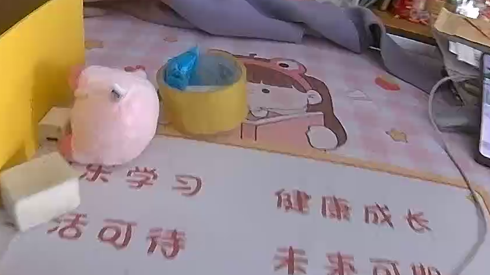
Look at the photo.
**If the picture were rotated 90 degrees to the right, would the pink plush @ column 116, row 107 sit below or above the small beige cube @ column 39, row 189?
a. below
b. above**
a

**The arm sets a ruler down so it separates the pink plush @ column 116, row 107 from the small beige cube @ column 39, row 189. Which side of the ruler is the pink plush @ column 116, row 107 on in the image, left or right?
a. left
b. right**
b

